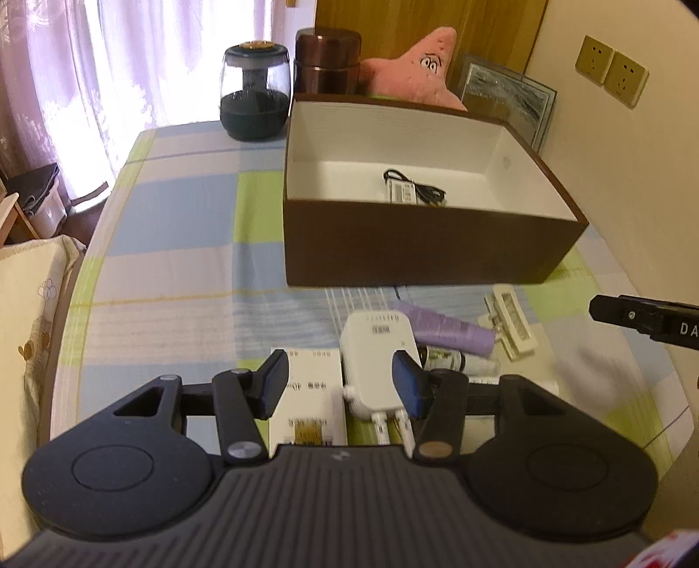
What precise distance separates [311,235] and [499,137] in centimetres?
39.2

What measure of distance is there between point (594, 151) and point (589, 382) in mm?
452

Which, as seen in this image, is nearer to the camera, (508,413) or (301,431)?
(508,413)

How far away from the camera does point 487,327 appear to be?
337 mm

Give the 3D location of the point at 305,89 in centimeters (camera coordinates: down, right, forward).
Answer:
(-30.8, -5.9, 46.8)

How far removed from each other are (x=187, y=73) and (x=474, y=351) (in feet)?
4.884

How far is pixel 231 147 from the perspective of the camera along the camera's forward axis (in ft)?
1.638

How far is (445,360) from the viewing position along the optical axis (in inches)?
11.22

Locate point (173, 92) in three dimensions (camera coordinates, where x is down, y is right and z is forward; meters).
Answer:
(-0.835, -0.755, 1.152)

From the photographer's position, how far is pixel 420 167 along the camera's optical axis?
0.512m

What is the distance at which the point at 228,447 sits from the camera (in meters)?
0.061

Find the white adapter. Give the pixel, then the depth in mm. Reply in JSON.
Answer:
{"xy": [378, 349], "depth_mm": 254}

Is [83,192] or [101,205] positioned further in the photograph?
[101,205]

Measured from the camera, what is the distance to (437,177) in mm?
502

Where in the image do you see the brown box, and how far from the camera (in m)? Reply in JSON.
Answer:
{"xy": [419, 258], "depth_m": 0.323}

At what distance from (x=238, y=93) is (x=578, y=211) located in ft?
1.695

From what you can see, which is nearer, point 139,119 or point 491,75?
point 491,75

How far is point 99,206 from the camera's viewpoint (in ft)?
4.740

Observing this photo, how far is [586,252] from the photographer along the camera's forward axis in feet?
1.463

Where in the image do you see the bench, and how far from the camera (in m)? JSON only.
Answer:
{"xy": [174, 261], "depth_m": 0.344}
